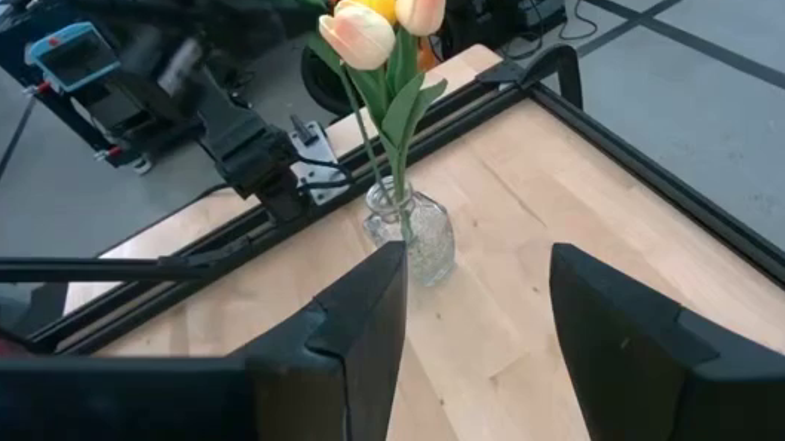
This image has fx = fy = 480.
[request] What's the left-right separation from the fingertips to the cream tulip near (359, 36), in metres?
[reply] left by 0.057 metres
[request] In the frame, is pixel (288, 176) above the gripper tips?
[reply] yes
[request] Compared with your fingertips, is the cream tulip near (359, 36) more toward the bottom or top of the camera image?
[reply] top
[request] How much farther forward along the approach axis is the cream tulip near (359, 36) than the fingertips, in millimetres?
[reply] 200 millimetres
